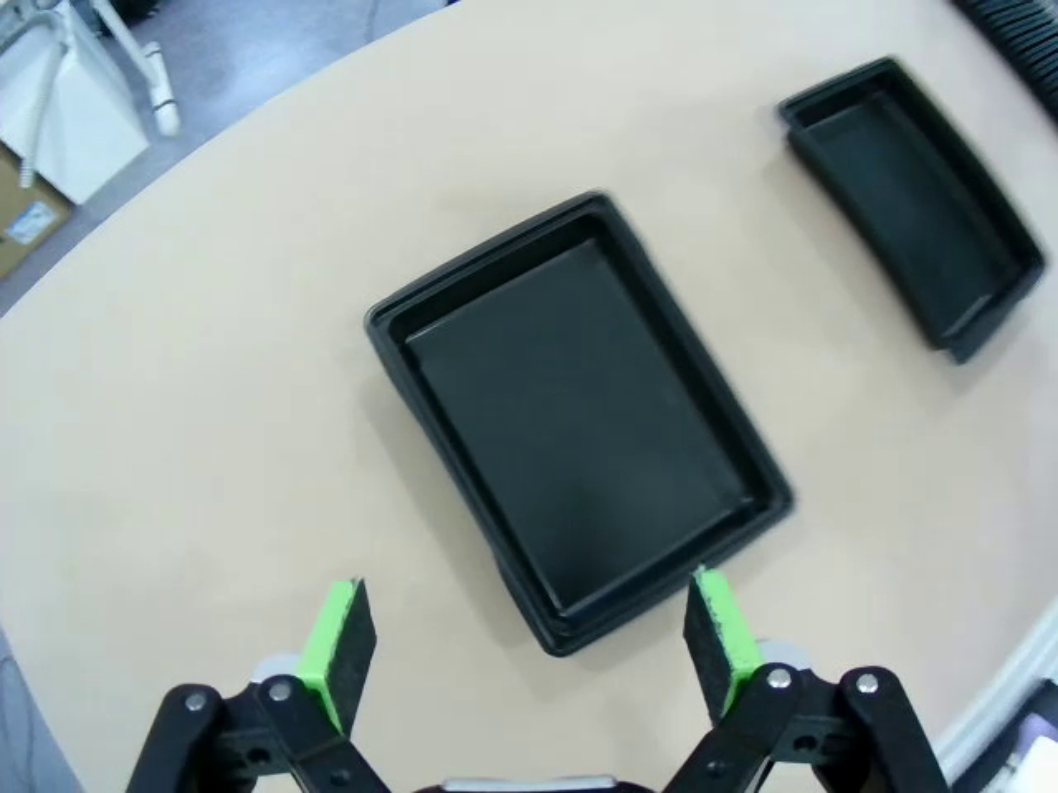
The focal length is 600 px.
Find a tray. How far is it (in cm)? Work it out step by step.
Pixel: (612, 470)
Endpoints: (478, 249), (678, 589)
Span in the image = √((678 - 478)² + (589 - 249)²) = 394 px
Physical span ≈ 18.7 cm
Distance from the camera = focal length × physical span / span in the image = 600 × 18.7 / 394 = 28.5 cm
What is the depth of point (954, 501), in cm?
29.4
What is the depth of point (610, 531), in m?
0.29
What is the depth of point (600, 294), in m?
0.31
